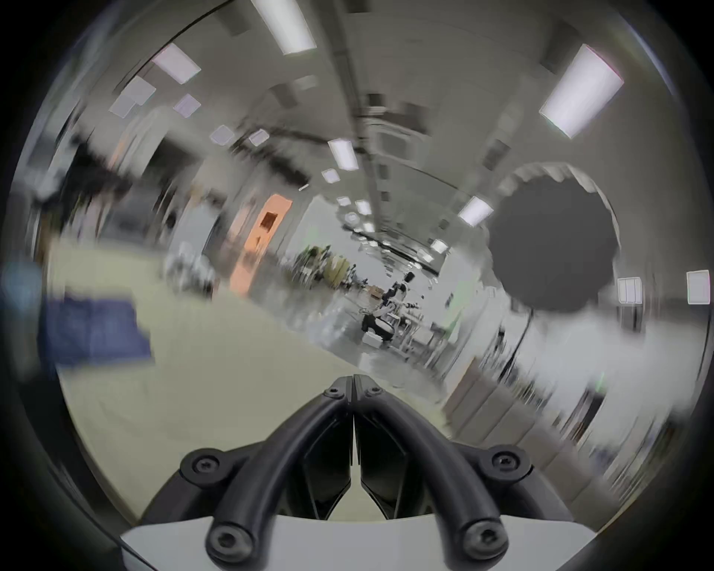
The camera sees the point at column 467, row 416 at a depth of 790 mm.
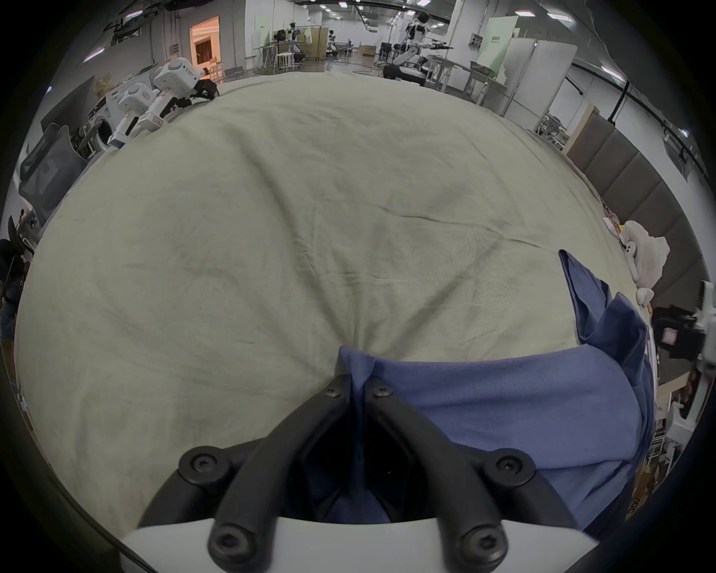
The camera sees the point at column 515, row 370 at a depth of 110 mm.
